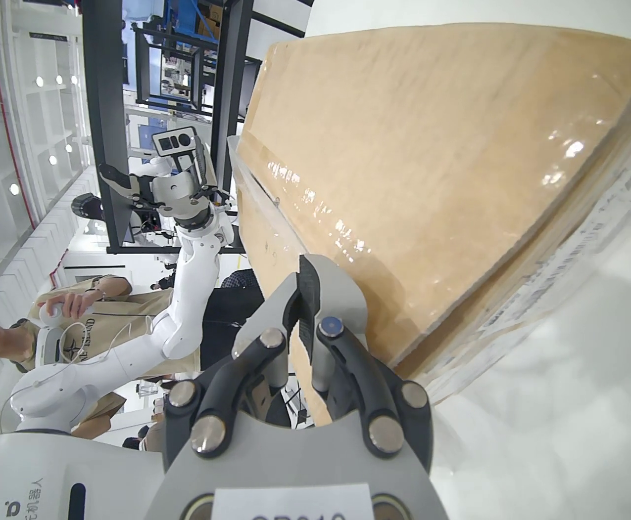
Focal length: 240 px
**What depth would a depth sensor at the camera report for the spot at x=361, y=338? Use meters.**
0.086

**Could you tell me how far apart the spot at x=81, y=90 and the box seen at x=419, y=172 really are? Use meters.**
5.902

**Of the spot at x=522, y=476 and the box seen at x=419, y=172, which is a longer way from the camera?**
spot at x=522, y=476

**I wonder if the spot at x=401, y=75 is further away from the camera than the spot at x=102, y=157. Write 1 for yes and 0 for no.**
0

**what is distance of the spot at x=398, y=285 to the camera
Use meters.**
0.101

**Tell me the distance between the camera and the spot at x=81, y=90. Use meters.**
3.516

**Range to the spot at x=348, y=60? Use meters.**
0.139

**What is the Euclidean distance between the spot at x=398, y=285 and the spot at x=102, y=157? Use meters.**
0.798

